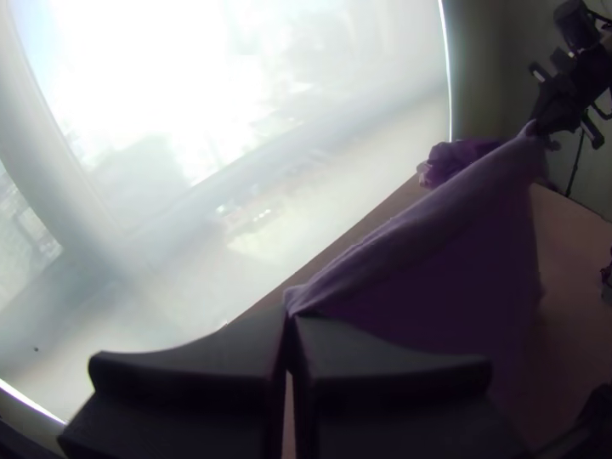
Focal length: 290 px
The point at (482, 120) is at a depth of 41.8 in.
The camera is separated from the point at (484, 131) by 42.7 in.
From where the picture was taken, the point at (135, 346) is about 25.8 in away.
